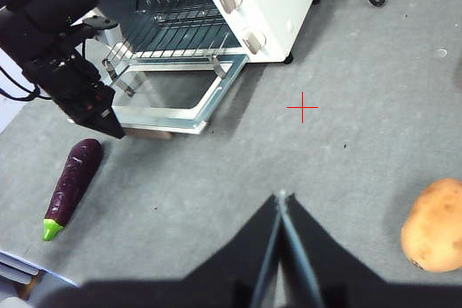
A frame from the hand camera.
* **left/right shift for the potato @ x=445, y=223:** 0.138 metres right.
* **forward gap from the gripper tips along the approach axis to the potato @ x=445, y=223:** 0.173 metres.
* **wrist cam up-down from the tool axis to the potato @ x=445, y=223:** 0.129 metres down.
